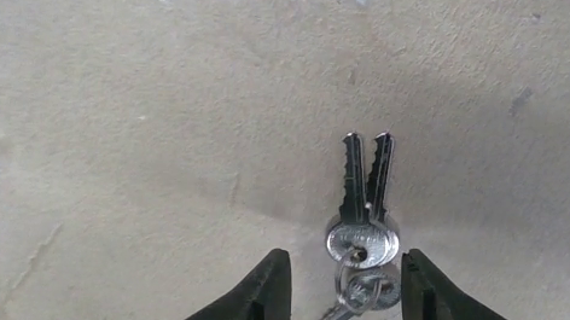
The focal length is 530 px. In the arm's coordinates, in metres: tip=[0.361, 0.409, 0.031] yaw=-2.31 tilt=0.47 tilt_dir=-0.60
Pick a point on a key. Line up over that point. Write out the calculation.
Key: at (361, 230)
Where the gripper would land: (348, 240)
Offset right in the picture ≈ 0.004 m
Offset up in the picture ≈ 0.004 m
Picture right, in the arm's axes = (cos(yaw), sin(yaw)) = (cos(-2.31), sin(-2.31)) = (-0.674, -0.739)
Picture up, in the arm's axes = (-sin(yaw), cos(yaw)) = (0.739, -0.674)
Move = offset right · picture right + offset up · picture up = 0.004 · (-0.674, -0.739) + 0.004 · (0.739, -0.674) = (0.000, -0.006) m
New position = tip + move = (0.361, 0.409) + (0.000, -0.006) = (0.361, 0.403) m
Length of the move = √(0.000² + (-0.006)²) = 0.006 m
Lined up before the move (within 0.02 m)? 0.006 < 0.02, so yes
